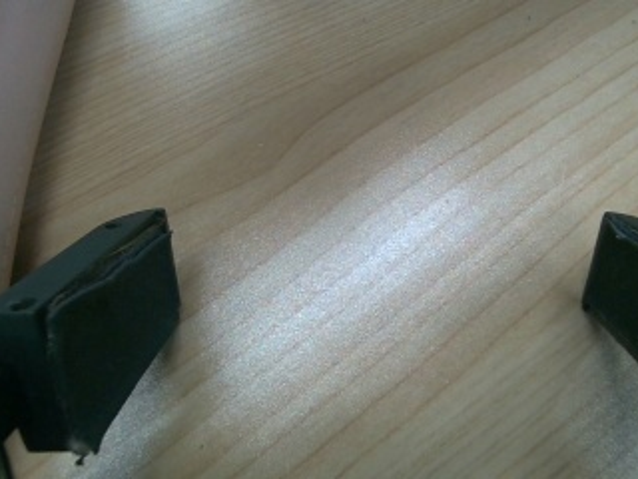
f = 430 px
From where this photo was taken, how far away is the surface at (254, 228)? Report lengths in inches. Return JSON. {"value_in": 4.2}
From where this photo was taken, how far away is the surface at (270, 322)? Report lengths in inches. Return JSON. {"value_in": 3.9}
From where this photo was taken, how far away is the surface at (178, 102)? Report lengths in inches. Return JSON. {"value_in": 4.8}
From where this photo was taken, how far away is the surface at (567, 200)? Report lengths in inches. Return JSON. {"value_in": 4.1}
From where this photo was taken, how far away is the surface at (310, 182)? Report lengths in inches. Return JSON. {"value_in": 4.4}
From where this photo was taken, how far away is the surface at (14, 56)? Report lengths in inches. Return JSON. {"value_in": 4.6}
